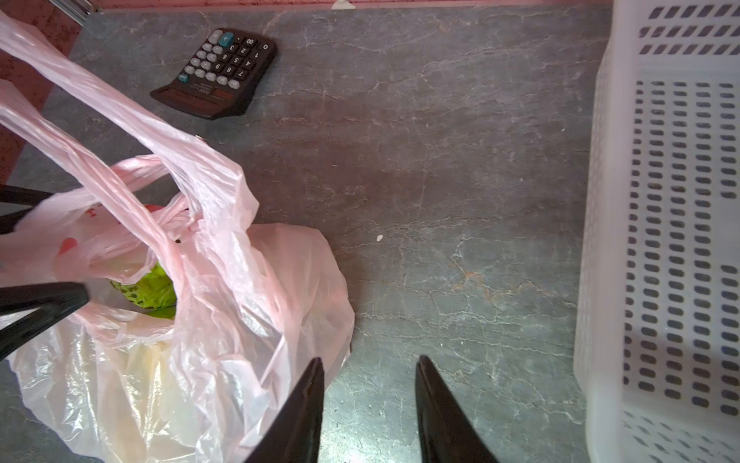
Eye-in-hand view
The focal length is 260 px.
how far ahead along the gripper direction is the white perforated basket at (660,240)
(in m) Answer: 0.121 meters
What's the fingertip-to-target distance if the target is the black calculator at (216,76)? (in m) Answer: 0.404 meters
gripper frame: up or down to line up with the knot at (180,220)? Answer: up
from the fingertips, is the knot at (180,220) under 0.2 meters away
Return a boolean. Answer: true
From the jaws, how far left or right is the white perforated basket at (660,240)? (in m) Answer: right 0.244 meters
